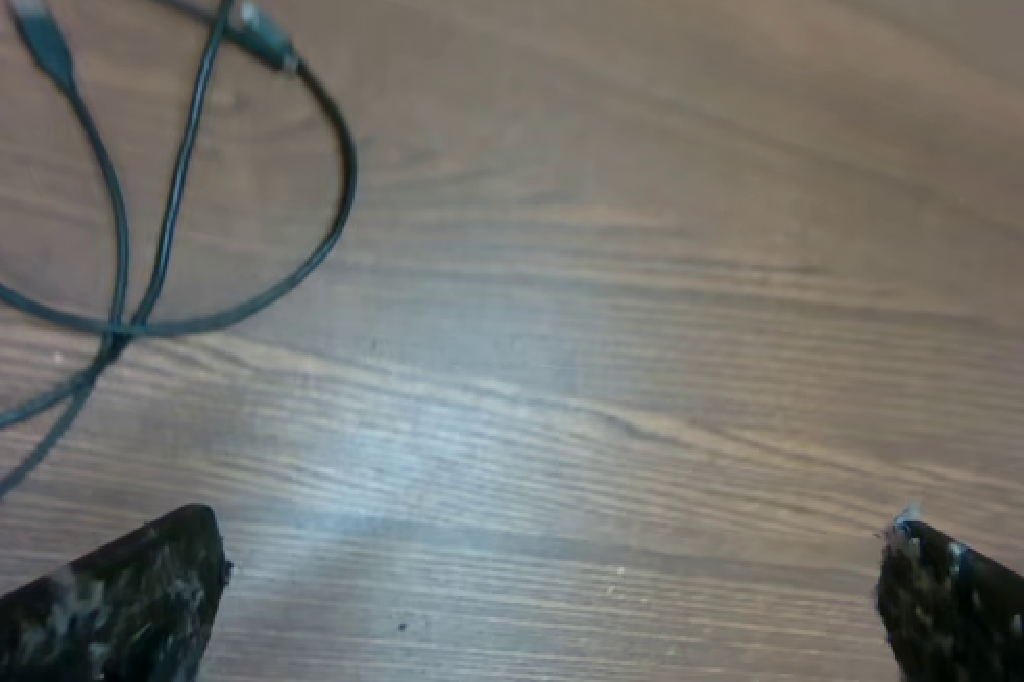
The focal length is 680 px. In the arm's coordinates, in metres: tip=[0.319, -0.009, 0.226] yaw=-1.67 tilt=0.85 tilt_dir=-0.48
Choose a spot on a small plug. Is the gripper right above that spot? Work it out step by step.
Small plug: at (38, 26)
Spot straight below the gripper: (352, 535)
Offset right in the image: about -0.161 m
Offset up in the image: about 0.216 m
Image right, in the arm's axes = (cos(yaw), sin(yaw)) = (cos(-1.67), sin(-1.67)) = (-0.099, -0.995)
Image up, in the arm's axes = (-sin(yaw), cos(yaw)) = (0.995, -0.099)
Move = offset right * image right + offset up * image up = -0.161 * (-0.099, -0.995) + 0.216 * (0.995, -0.099) = (0.231, 0.139) m
Target = tip + move = (0.319, -0.009) + (0.231, 0.139) = (0.550, 0.130) m
Distance to move = sqrt(0.231^2 + 0.139^2) = 0.270 m
Lined up (within 0.02 m)? 0.270 >= 0.02, so no
